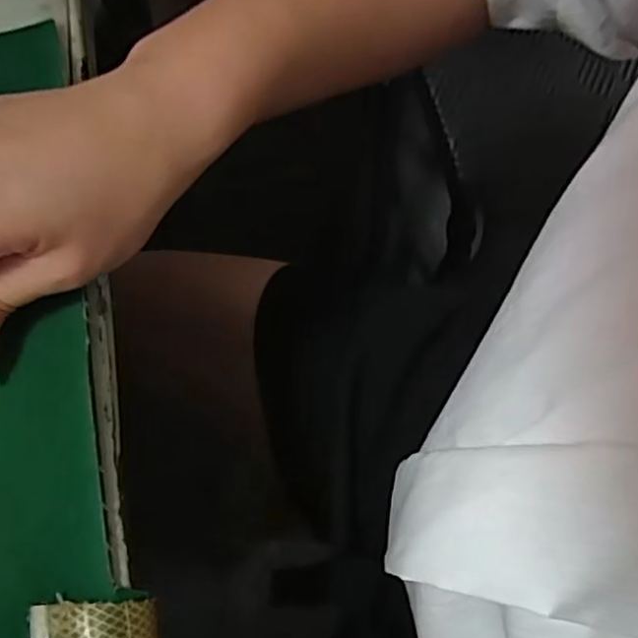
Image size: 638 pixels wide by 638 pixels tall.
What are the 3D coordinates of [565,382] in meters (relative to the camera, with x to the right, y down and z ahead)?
(0.062, 0.019, 0.193)

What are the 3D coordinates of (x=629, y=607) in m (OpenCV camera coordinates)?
(0.065, 0.063, 0.152)

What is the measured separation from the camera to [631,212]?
0.187m

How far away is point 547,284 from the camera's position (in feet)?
0.668

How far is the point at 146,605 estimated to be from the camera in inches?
8.35

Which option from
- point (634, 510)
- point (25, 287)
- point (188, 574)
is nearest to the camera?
point (634, 510)

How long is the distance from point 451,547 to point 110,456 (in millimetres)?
119

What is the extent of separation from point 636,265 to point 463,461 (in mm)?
71

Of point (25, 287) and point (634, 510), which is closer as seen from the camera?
point (634, 510)

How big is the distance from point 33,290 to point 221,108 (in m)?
0.089

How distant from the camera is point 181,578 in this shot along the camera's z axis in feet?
2.958

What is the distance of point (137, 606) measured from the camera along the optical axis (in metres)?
0.209

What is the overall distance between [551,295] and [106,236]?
0.135 metres

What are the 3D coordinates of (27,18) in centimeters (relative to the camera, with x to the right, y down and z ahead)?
(-13.3, -13.2, 31.2)

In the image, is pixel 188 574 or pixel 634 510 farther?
pixel 188 574

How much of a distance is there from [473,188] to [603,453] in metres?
0.668

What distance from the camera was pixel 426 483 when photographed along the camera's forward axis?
22.7 cm

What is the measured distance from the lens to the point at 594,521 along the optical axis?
17.4 cm

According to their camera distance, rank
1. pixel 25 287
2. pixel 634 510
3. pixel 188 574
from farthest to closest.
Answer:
pixel 188 574
pixel 25 287
pixel 634 510

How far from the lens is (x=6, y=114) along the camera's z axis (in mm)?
217

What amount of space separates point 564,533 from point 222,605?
2.714 ft

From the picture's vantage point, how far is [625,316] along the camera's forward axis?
0.601 feet
